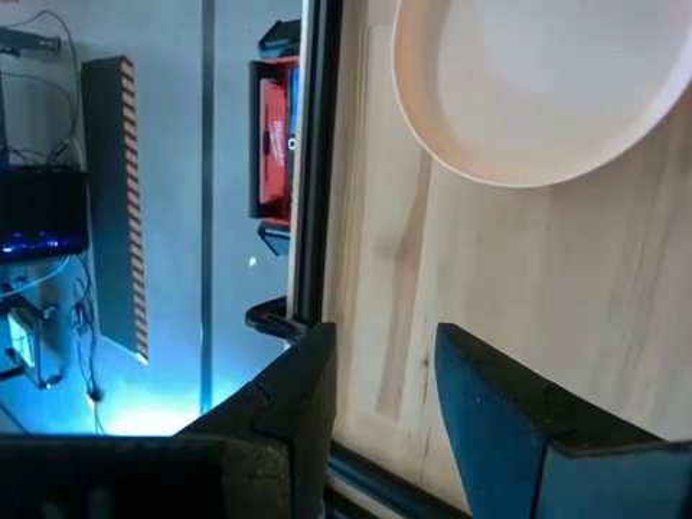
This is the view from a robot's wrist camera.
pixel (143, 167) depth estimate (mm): 2207
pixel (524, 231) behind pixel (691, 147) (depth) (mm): 63
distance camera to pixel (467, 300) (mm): 349
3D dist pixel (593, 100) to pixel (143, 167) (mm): 2248
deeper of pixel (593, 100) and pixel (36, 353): pixel (36, 353)
